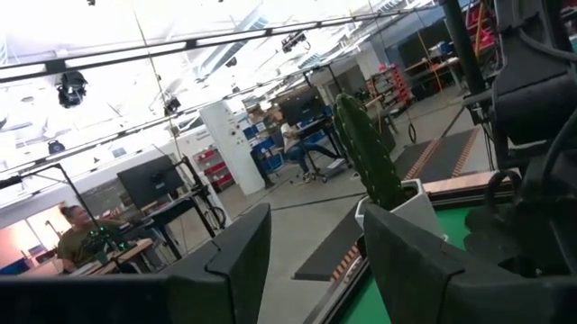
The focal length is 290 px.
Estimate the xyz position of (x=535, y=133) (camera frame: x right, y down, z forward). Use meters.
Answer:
(0.245, -0.031, 0.288)

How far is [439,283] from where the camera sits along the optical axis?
0.06 metres

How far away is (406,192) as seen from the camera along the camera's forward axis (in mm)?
615

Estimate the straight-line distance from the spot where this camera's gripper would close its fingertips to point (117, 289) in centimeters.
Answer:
8.1

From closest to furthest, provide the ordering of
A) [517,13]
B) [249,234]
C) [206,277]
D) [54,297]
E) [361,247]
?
1. [54,297]
2. [206,277]
3. [249,234]
4. [517,13]
5. [361,247]

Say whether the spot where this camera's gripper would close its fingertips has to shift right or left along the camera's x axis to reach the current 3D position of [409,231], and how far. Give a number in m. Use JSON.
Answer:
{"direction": "right", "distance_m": 0.022}

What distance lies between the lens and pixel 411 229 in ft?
0.27

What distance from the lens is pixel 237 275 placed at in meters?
0.06

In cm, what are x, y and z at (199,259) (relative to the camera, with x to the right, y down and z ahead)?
(-2.0, 2.1, 6.5)

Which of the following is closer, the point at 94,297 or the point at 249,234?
the point at 94,297

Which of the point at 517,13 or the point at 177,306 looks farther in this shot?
the point at 517,13

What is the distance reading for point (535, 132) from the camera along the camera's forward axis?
28.7cm

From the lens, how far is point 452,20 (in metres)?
0.98

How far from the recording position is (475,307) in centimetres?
5.1

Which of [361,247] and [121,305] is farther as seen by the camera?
[361,247]

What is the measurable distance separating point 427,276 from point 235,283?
4.3 centimetres

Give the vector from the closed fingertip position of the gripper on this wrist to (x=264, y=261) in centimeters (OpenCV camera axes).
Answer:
(-1.8, 1.1, -1.9)

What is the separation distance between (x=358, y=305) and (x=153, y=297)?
61.3 cm

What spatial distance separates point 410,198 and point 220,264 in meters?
0.58

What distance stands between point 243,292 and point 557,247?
0.30 m

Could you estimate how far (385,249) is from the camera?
0.09 m

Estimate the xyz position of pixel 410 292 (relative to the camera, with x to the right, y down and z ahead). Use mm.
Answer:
(30, 32, 72)

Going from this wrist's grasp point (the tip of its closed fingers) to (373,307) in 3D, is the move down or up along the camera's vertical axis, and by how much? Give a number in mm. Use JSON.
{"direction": "down", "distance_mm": 250}

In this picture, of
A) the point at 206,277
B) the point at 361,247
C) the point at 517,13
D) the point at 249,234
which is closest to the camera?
the point at 206,277

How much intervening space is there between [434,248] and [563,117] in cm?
30.2

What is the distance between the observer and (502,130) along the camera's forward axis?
1.009 ft

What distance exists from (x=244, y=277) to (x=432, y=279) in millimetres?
42
